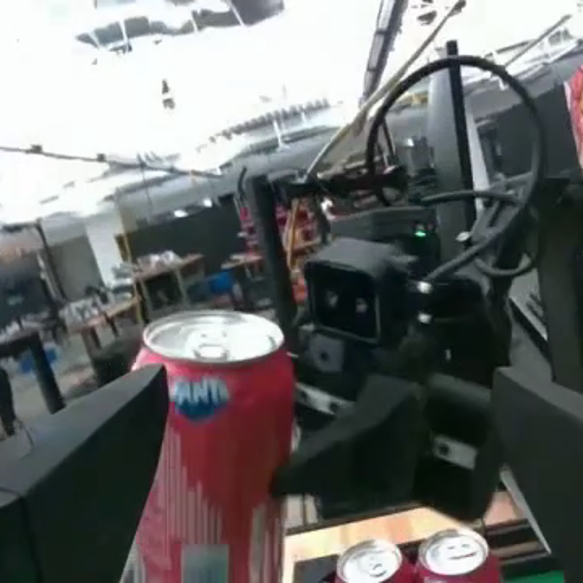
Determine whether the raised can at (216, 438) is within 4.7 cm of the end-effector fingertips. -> No
